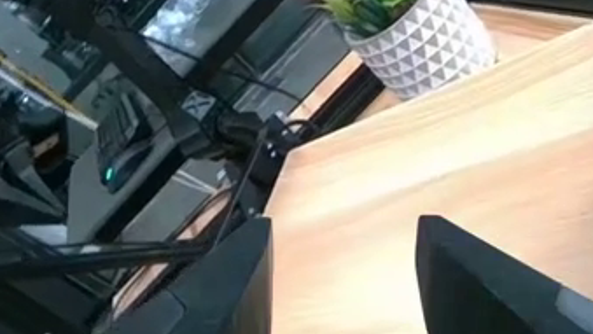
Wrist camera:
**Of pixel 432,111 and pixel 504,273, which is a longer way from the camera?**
Pixel 432,111.

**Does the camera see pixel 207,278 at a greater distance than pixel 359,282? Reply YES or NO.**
NO.

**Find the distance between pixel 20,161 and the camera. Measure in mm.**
472 mm.

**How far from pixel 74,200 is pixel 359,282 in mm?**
1185 mm.

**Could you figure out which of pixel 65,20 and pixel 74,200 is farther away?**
Pixel 74,200.

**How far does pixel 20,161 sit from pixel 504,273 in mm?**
469 mm.

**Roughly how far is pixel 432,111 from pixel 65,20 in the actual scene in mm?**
459 mm.

